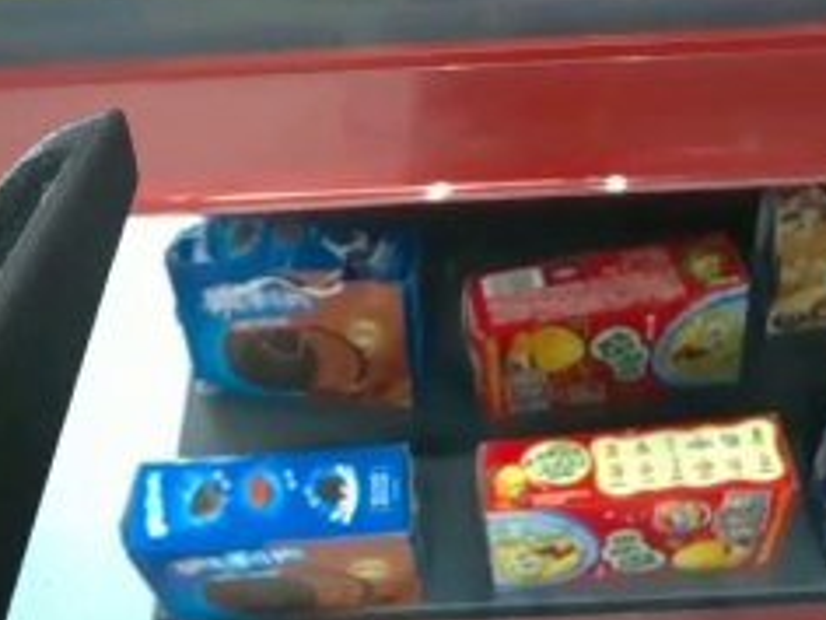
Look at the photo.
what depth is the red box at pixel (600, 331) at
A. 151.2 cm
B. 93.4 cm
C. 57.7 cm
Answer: C. 57.7 cm
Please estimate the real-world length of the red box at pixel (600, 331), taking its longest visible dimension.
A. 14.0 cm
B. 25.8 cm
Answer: A. 14.0 cm
